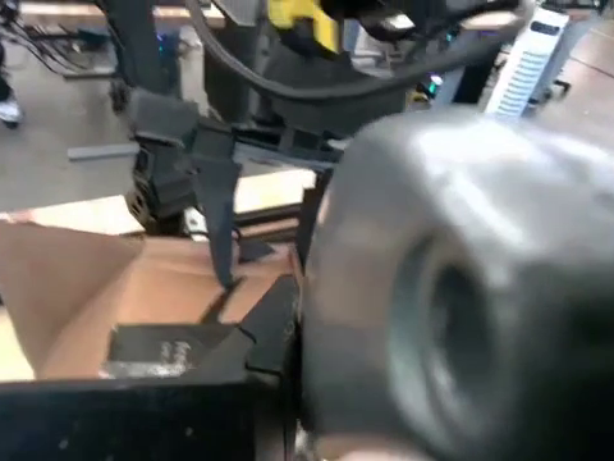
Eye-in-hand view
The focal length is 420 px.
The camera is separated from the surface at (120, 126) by 2.29 m.
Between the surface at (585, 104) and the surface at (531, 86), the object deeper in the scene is the surface at (585, 104).
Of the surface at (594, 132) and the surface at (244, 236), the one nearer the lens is the surface at (244, 236).
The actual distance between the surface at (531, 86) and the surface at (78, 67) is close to 2.73 m.
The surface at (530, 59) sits 1.88 m from the camera.
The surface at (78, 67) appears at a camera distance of 2.70 m.
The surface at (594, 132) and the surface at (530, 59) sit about 1.60 m from each other.
